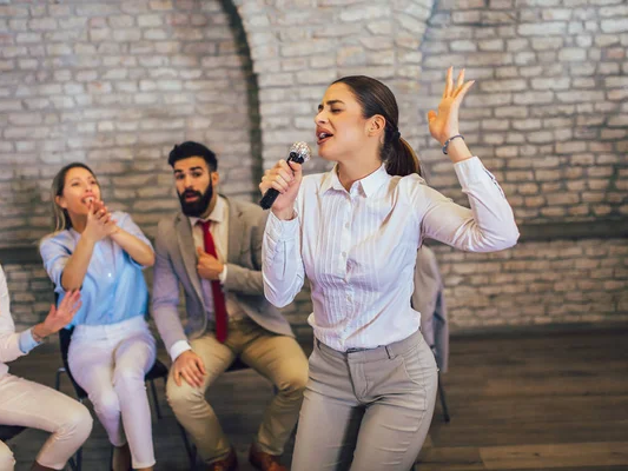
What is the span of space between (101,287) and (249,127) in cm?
181

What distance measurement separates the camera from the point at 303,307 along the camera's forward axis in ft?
14.8

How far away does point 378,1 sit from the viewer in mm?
3943

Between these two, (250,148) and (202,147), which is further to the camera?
(250,148)

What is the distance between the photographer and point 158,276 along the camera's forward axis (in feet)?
10.3

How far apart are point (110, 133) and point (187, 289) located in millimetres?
1752

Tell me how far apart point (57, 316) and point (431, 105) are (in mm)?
2847

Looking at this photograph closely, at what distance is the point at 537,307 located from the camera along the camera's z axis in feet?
15.1

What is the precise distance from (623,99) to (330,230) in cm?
332

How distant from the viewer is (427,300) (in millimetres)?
2948

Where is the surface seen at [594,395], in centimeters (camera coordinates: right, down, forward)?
(159, 91, 357)

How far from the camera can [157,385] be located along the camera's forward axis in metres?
3.97

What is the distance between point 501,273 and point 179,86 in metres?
2.65

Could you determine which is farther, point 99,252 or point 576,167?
point 576,167

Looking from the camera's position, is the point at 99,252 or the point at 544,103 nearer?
the point at 99,252

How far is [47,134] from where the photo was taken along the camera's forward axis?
431 cm

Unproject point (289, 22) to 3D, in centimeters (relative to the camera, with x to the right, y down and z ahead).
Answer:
(-16, -136, 399)

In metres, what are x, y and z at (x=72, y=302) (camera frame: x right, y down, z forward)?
(-1.04, 0.29, 2.67)

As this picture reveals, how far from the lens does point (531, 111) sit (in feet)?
14.3

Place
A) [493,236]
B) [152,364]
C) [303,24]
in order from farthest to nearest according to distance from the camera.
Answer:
[303,24], [152,364], [493,236]

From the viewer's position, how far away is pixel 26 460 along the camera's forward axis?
10.1 ft

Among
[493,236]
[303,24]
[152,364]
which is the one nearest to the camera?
[493,236]

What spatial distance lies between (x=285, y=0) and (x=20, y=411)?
2.82 m
